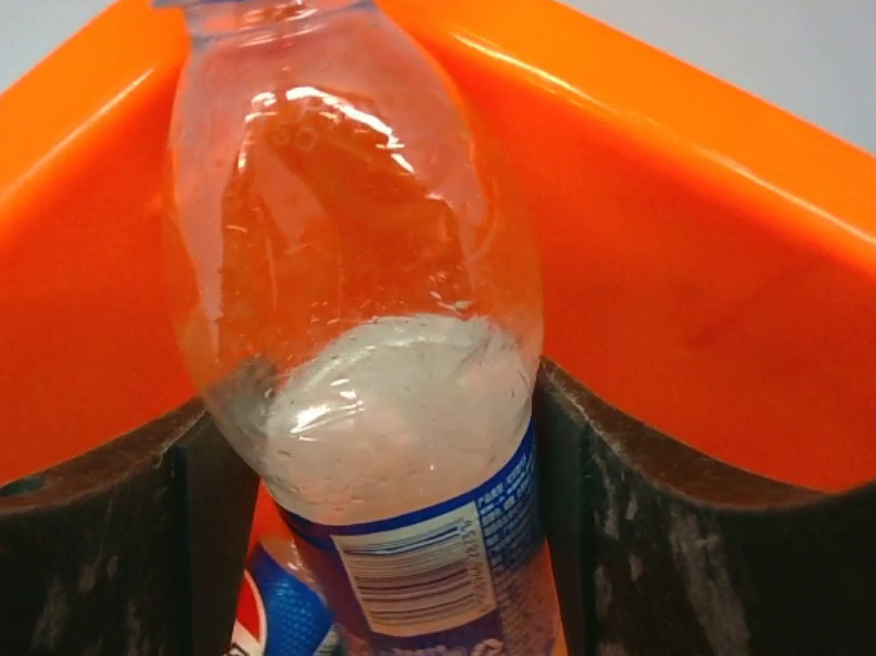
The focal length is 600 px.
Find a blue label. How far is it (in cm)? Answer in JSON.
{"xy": [447, 578], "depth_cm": 10.1}
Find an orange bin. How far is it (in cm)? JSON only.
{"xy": [727, 249], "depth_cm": 9.9}
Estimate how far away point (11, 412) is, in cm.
10.5
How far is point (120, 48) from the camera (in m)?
0.098
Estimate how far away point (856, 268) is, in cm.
8.8
